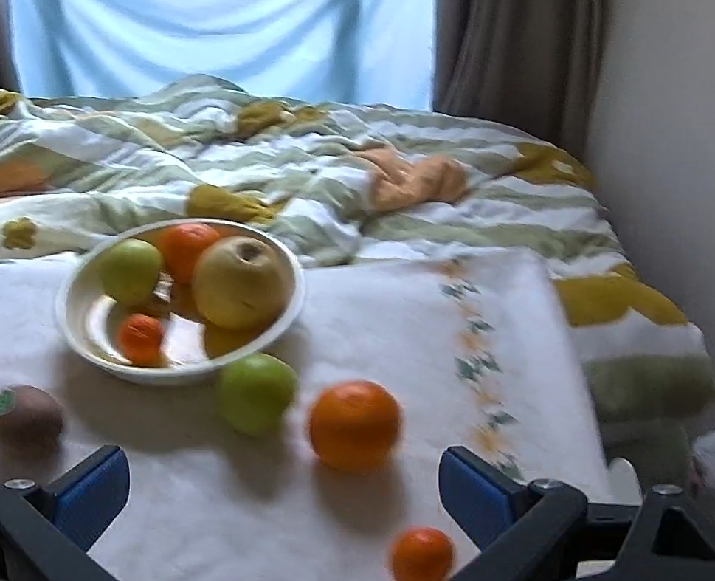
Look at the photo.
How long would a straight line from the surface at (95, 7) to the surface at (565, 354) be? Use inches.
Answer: 64 in
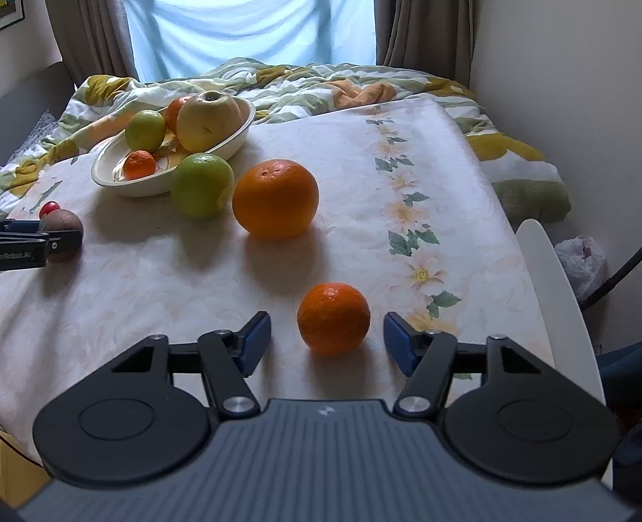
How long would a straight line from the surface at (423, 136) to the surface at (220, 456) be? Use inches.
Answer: 13 in
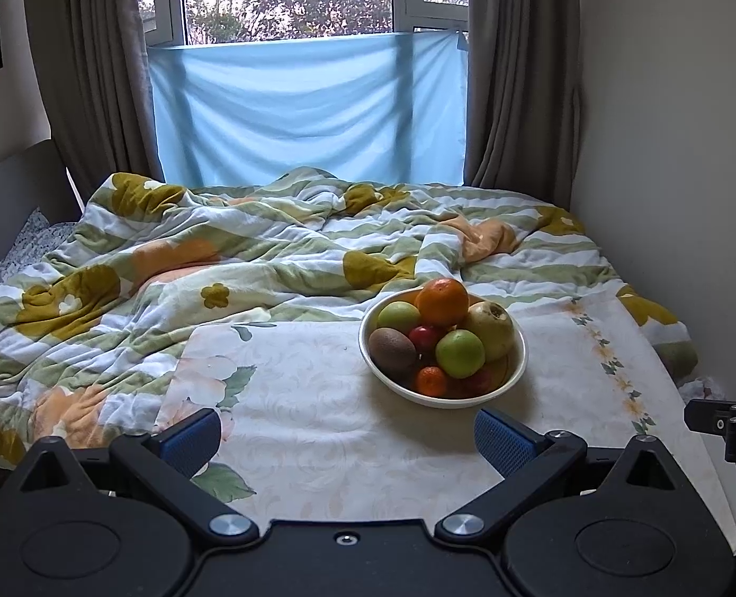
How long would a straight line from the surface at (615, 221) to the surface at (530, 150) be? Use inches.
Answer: 18 in
